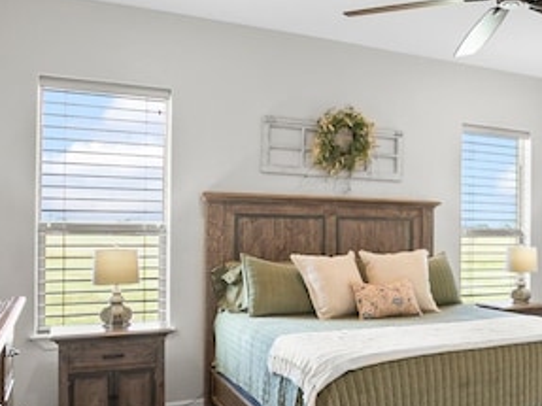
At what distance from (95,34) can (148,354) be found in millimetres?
2096

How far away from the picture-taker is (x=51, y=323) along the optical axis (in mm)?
4132

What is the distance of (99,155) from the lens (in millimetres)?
4286

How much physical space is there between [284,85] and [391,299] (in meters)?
1.87

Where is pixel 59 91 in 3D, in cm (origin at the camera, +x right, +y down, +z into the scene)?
(-133, -70, 424)

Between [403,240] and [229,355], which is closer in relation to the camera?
[229,355]

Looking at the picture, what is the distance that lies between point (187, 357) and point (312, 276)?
1.10 m

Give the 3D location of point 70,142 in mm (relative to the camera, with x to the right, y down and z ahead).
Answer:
(-1264, -377, 4233)

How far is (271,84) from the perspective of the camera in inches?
184

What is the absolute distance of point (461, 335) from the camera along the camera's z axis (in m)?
2.87

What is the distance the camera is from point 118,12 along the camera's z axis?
14.2 ft

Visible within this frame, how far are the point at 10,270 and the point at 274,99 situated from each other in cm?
213

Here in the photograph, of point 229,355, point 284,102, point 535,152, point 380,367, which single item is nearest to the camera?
point 380,367

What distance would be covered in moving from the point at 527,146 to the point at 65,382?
4.40 meters

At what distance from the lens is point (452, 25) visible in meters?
4.34

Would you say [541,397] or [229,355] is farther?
[229,355]

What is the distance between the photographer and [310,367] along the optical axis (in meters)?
2.56

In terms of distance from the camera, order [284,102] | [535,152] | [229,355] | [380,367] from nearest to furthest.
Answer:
1. [380,367]
2. [229,355]
3. [284,102]
4. [535,152]

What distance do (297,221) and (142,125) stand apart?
49.5 inches

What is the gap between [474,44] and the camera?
3297 mm

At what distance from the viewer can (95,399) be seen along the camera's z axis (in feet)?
12.1

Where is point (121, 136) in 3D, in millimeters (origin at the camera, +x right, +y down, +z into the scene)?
(-968, -429, 4326)
